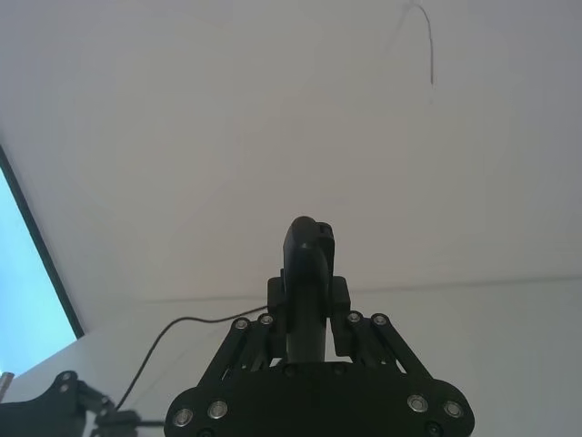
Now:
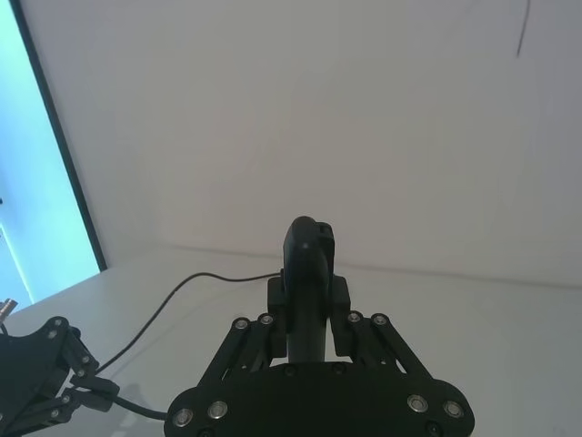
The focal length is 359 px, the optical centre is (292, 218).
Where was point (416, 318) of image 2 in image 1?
hidden
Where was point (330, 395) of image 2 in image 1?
on the gripper
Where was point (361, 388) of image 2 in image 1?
on the gripper
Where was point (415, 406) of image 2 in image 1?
on the gripper
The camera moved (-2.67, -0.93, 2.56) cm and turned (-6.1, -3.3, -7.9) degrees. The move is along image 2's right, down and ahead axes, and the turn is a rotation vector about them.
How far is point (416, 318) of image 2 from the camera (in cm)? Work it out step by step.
Same point in image 1: hidden, so can't triangulate
Depth ≈ 49.8 cm
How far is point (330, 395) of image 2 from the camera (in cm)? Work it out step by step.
Same point in image 1: it moves with the camera, so can't triangulate
Depth ≈ 10.3 cm
